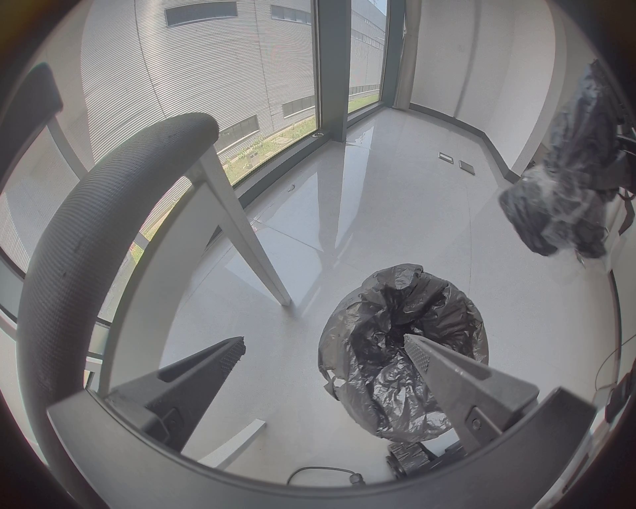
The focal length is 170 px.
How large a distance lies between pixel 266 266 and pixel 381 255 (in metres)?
0.39

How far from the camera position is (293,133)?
820 millimetres

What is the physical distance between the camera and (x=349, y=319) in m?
0.21

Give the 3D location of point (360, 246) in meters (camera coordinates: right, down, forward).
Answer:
(0.140, -0.029, 0.563)

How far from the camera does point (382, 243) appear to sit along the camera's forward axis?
0.57 meters

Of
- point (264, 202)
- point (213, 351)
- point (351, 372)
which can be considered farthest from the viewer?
point (264, 202)

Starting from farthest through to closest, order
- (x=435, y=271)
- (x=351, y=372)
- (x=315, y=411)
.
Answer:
(x=435, y=271) → (x=315, y=411) → (x=351, y=372)

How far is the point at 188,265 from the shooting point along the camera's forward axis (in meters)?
0.12

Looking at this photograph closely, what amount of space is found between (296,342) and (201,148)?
0.44 meters

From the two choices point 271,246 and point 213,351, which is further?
point 271,246

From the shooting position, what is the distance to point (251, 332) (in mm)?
424

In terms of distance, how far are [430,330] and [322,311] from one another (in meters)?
0.28

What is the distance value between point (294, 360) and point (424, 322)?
316mm

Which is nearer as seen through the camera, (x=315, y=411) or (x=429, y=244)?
(x=315, y=411)

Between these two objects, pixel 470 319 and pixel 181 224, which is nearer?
pixel 181 224

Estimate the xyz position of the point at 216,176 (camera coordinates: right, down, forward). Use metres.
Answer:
(-0.094, -0.073, 0.137)

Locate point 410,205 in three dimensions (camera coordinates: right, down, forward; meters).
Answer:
(0.393, -0.210, 0.662)

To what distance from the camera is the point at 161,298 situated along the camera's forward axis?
0.313 ft

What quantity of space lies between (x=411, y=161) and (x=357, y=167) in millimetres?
374

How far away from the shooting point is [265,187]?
0.71 meters

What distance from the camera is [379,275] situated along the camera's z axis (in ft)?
0.79

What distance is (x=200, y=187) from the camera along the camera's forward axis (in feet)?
0.41

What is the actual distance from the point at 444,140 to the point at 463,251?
4.357ft
